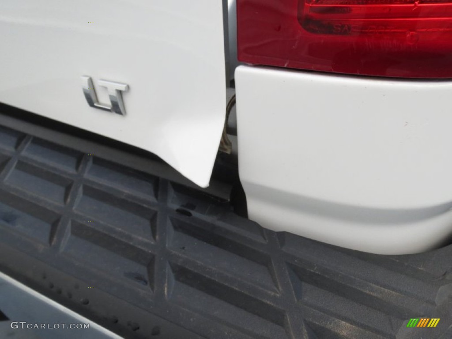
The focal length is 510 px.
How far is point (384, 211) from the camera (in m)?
0.687
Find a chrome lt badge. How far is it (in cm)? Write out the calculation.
Position in the image: (112, 95)
Edge pixels: (81, 84), (123, 102)
Apparent size = √((123 - 81)² + (102 - 84)²) = 46 px
True size ≈ 7.0 cm
Depth = focal length × true size / apparent size = 510 × 7.0 / 46 = 77.6 cm
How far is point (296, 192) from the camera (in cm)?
71.3
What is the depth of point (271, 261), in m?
0.795
